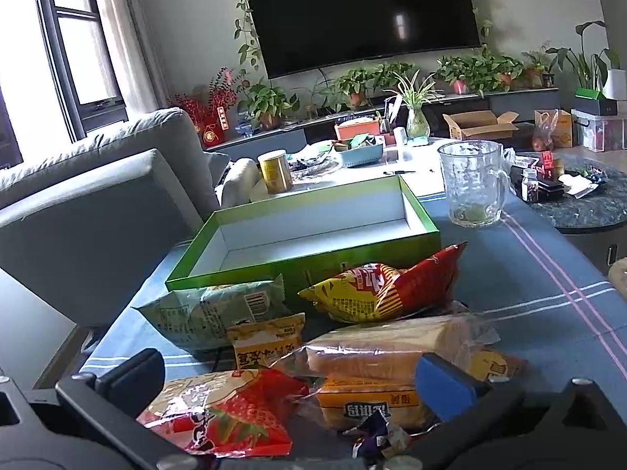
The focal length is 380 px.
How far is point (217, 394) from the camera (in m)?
0.22
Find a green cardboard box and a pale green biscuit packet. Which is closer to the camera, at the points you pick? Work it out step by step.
Green cardboard box: pixel (307, 237), depth: about 54.3 cm
Pale green biscuit packet: pixel (193, 318), depth: about 31.4 cm
Depths: 31.4 < 54.3
Closer: pale green biscuit packet
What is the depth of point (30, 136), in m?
1.39
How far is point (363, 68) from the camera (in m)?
2.32
